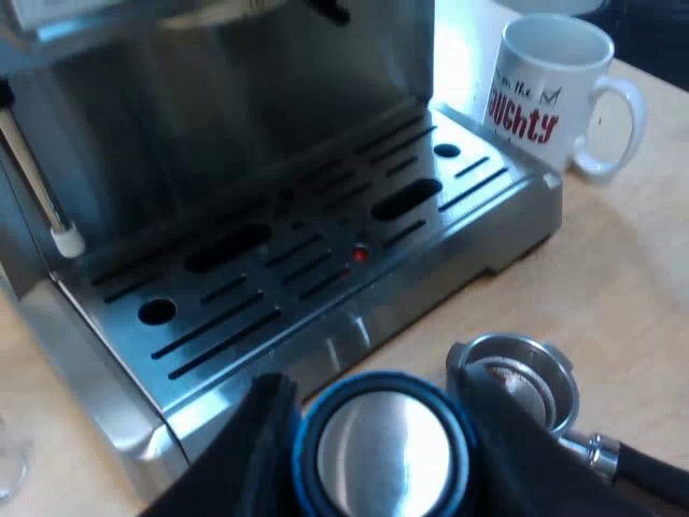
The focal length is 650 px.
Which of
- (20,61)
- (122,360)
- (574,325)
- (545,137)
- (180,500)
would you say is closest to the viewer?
(180,500)

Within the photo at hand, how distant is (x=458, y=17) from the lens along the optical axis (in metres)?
0.705

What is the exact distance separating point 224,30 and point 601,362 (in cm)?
28.8

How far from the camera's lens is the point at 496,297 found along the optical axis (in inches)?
16.98

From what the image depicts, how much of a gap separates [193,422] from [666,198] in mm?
399

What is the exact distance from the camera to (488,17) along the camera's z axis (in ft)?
2.324

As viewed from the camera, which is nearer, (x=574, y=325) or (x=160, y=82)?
(x=160, y=82)

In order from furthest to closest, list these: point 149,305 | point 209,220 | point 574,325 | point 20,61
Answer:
point 574,325
point 209,220
point 149,305
point 20,61

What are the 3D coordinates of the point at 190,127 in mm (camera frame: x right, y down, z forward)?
(-90, -81, 359)

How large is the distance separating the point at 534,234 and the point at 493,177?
48 mm

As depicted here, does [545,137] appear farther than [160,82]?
Yes

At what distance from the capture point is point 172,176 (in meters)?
0.370

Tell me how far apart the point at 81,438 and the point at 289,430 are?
0.942 ft

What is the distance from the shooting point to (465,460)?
0.296ft

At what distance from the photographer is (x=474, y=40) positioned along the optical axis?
0.672m

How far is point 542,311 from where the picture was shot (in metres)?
0.425

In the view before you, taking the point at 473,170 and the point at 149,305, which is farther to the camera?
the point at 473,170

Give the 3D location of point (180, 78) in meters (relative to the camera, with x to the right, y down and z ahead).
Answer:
(-0.089, -0.101, 0.338)

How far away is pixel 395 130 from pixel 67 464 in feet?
0.957

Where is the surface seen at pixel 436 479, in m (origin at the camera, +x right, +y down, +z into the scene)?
(0.011, 0.027, 0.087)

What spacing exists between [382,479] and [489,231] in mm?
328

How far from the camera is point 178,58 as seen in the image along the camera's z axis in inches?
13.03

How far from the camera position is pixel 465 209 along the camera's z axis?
0.403 m
